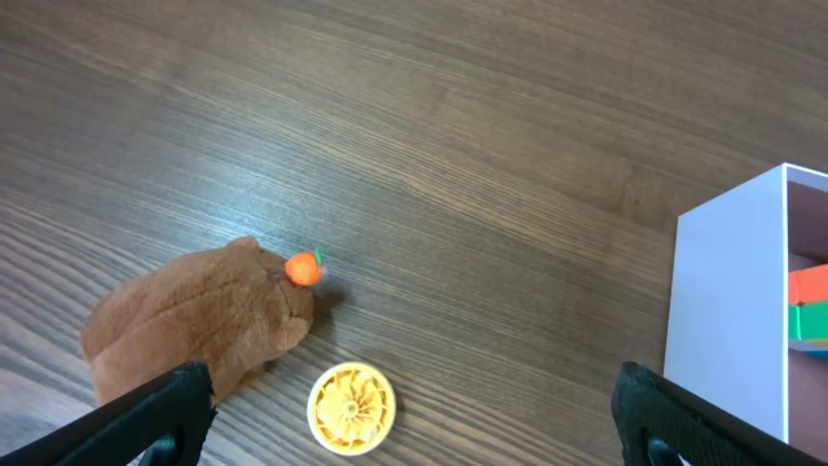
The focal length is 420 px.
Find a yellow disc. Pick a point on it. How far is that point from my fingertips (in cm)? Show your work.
Where the fingertips would meet: pixel (410, 382), depth ≈ 9.5 cm
Yellow disc: pixel (352, 403), depth ≈ 24.3 cm
Forward = object depth - fingertip depth = 24.3 - 9.5 = 14.8 cm
Right of the fingertips ≈ -3.5 cm
Down from the fingertips ≈ 6.4 cm
Distance = sqrt(forward^2 + right^2 + down^2) = sqrt(14.8^2 + (-3.5)^2 + 6.4^2) = 16.5 cm
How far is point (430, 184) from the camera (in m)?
0.320
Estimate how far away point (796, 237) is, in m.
0.297
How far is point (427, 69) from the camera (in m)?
0.354
